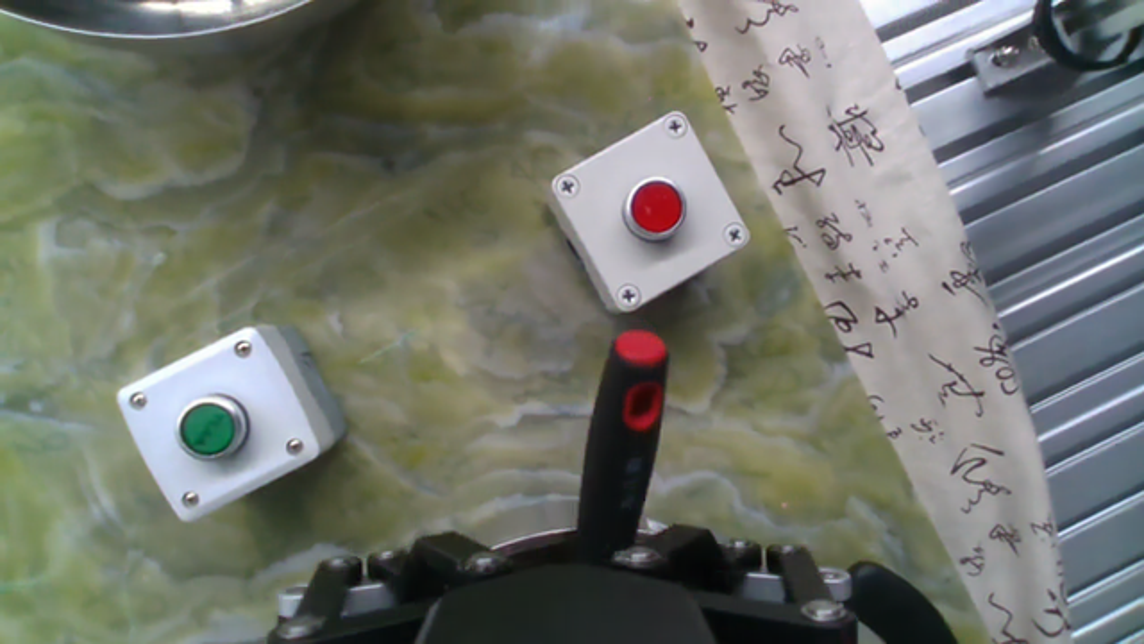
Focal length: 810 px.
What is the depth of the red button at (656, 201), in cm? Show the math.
True size ≈ 2.5 cm
Edges: (656, 181), (656, 237)
Apparent size = 237 - 181 = 56 px
Distance from the camera = focal length × true size / apparent size = 810 × 2.5 / 56 = 36.2 cm
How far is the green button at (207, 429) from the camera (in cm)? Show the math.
True size ≈ 2.4 cm
Edges: (183, 417), (232, 442)
Apparent size = √((232 - 183)² + (442 - 417)²) = 55 px
Distance from the camera = focal length × true size / apparent size = 810 × 2.4 / 55 = 35.3 cm
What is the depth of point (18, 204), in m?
0.436
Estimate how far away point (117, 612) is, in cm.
44.2
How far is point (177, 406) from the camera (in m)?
0.376
